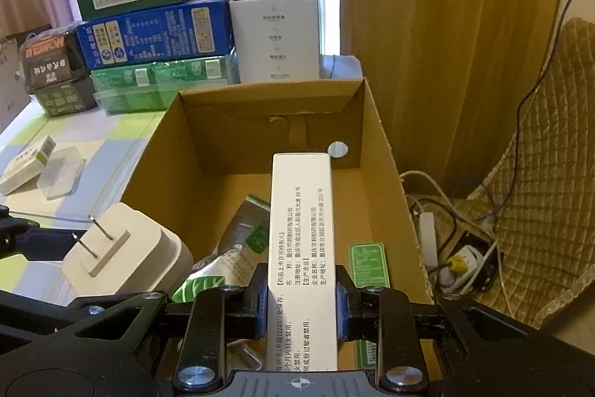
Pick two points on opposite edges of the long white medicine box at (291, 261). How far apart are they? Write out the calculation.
Real size ≈ 2.4 cm
Edge pixels: (267, 261), (335, 263)
Size in the image = √((335 − 267)² + (263 − 261)²) = 68 px
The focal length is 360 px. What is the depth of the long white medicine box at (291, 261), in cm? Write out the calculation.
Depth = focal length × real size ÷ size in the image = 360 × 2.4 ÷ 68 = 12.7 cm
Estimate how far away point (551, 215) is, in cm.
56.7
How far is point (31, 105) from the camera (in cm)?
67.1
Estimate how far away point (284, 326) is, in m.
0.113
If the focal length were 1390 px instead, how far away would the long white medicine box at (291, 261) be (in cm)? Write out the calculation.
Depth = focal length × real size ÷ size in the image = 1390 × 2.4 ÷ 68 = 49.1 cm
